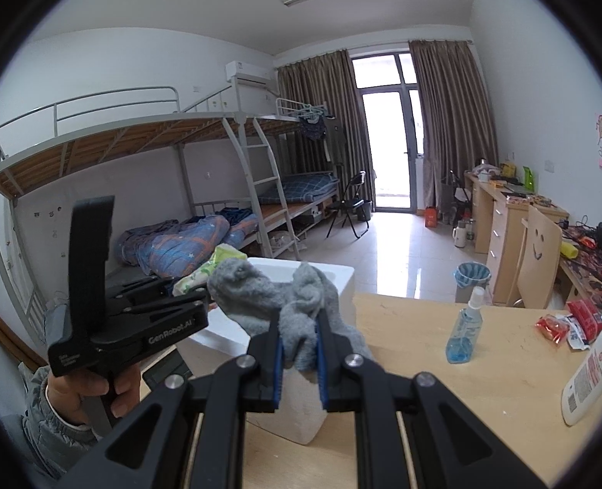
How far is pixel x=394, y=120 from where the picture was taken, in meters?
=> 3.07 meters
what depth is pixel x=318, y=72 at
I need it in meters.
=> 3.07 meters
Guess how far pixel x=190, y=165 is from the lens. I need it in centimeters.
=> 241 centimeters
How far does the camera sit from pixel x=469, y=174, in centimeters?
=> 228 centimeters
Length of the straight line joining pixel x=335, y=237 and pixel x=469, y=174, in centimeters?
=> 195 centimeters
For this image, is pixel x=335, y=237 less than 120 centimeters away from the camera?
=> no
